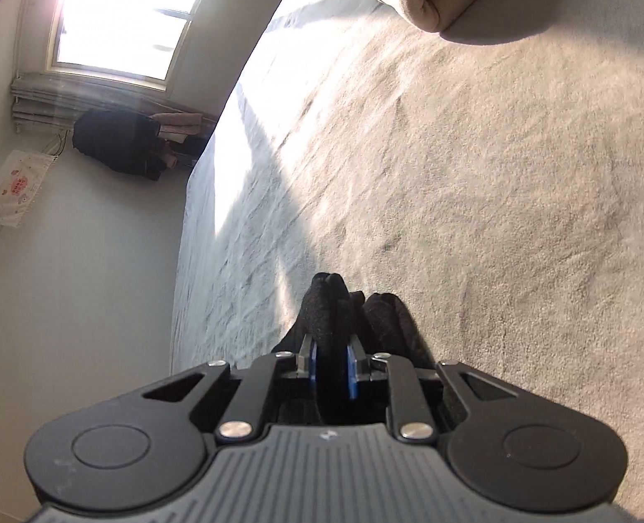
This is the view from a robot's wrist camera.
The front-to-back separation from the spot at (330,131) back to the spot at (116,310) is 5 ft.
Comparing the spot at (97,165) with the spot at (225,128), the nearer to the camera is the spot at (225,128).
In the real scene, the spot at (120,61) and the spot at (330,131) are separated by 9 ft, point to point.
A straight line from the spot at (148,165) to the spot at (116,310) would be 4 ft long.
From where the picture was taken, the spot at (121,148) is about 7 ft away.
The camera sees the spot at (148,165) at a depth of 7 ft.
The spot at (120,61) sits 6 ft from the camera.
